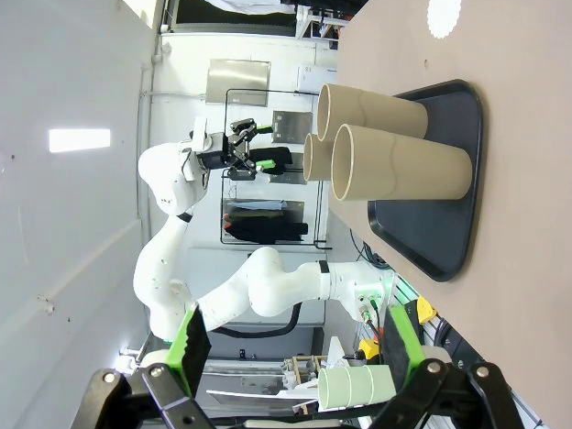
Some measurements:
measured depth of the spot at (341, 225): 395.0 cm
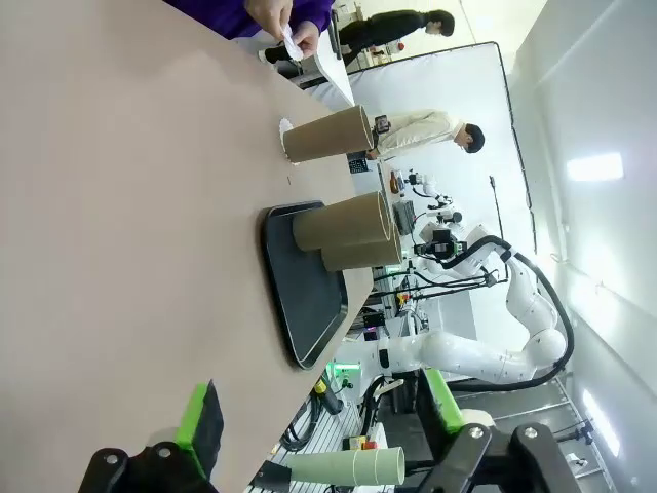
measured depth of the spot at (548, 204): 349.1 cm
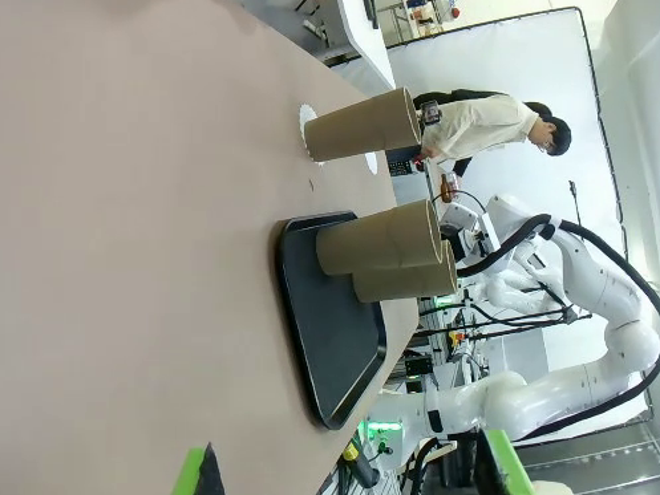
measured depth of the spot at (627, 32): 330.5 cm
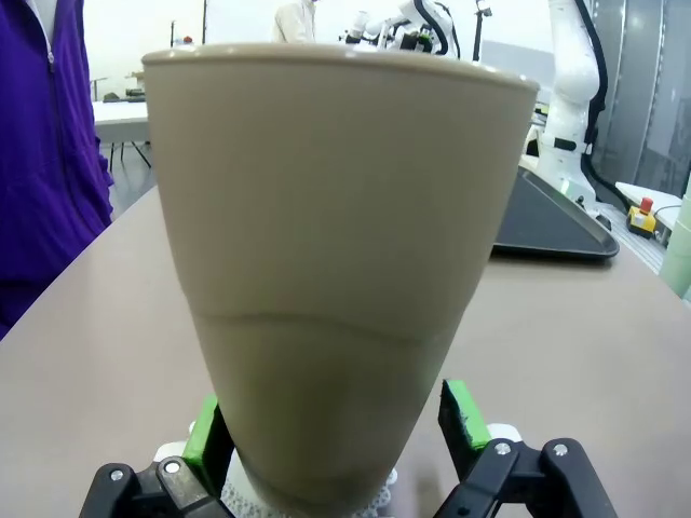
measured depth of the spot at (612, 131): 274.7 cm
